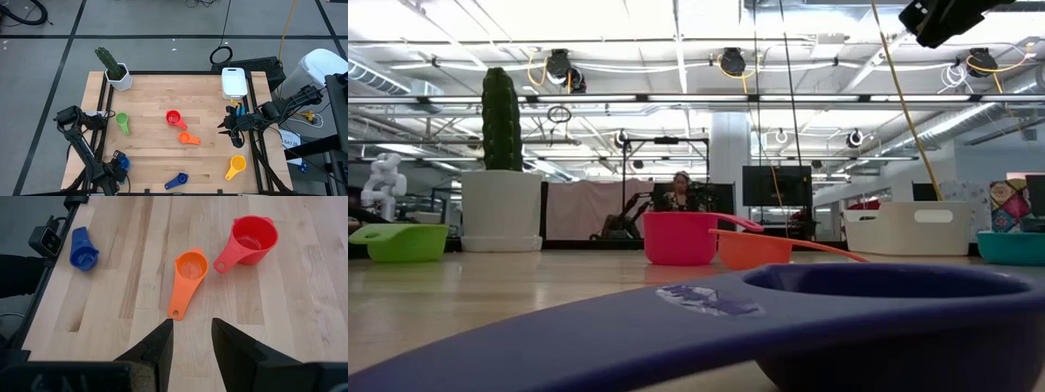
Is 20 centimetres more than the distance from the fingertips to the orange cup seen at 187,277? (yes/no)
No.

